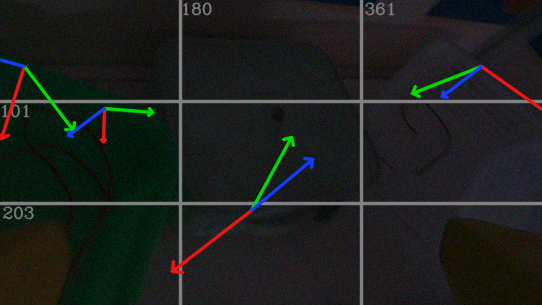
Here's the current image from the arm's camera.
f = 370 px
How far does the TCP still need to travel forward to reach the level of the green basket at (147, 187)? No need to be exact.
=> 0.21m.
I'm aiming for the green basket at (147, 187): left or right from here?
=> Left.
